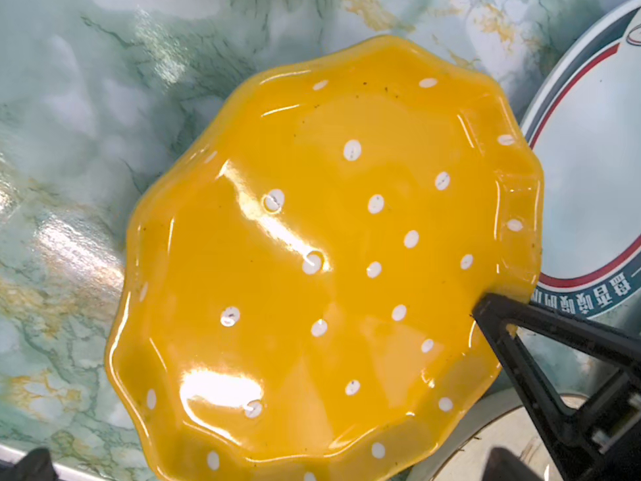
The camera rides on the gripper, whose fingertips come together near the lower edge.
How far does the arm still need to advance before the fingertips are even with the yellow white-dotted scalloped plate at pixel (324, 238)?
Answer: 107 millimetres
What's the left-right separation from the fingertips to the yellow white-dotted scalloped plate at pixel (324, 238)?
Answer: right: 29 millimetres
